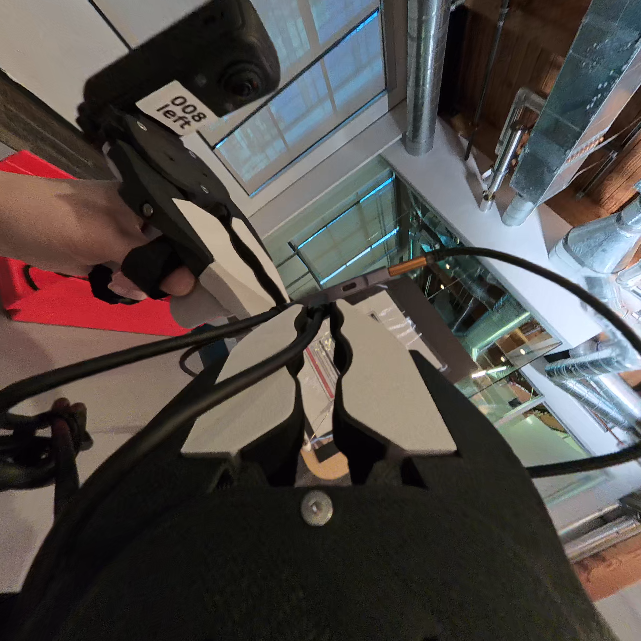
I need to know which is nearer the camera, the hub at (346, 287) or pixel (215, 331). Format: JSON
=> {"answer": "pixel (215, 331)"}
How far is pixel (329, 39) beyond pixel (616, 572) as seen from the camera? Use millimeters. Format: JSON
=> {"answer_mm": 622}
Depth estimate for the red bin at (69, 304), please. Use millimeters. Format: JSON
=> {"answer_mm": 335}
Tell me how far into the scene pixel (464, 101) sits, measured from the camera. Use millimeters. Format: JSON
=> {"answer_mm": 3113}
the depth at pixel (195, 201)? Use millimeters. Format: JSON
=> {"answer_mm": 162}
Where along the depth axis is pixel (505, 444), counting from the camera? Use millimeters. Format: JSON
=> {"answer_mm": 65}
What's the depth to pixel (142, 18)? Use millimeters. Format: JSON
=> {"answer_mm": 1869}
